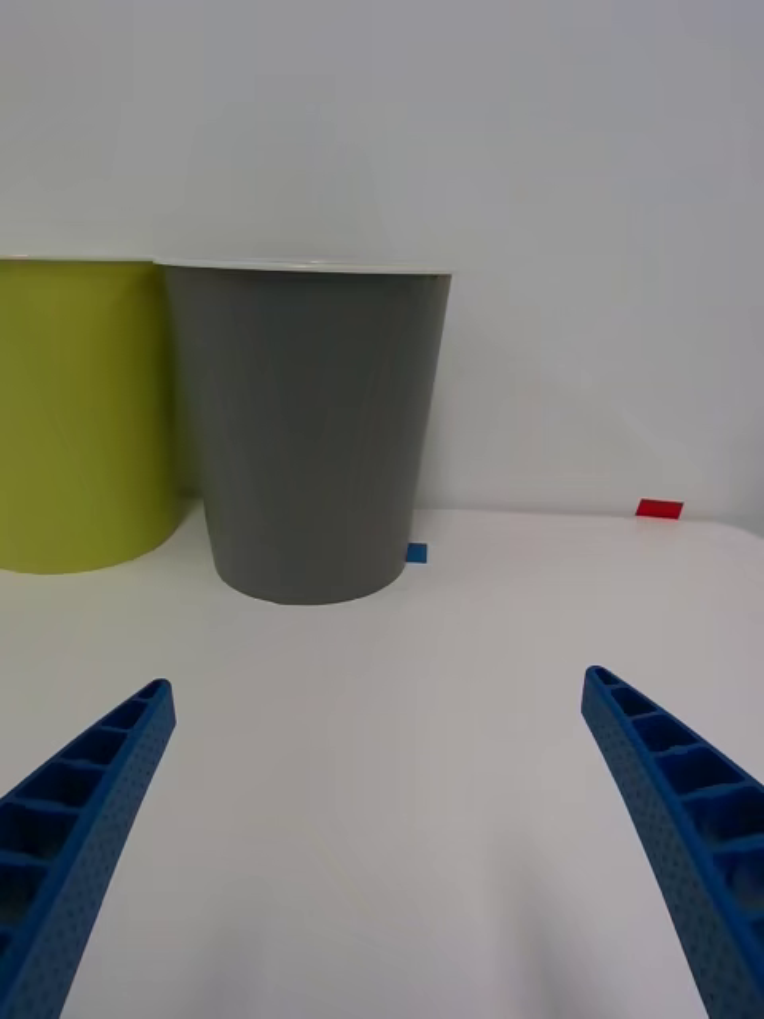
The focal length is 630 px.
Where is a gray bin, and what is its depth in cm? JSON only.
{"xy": [309, 422], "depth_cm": 39.1}
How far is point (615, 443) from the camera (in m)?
0.613
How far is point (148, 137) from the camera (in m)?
0.510
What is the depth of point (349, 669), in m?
0.386
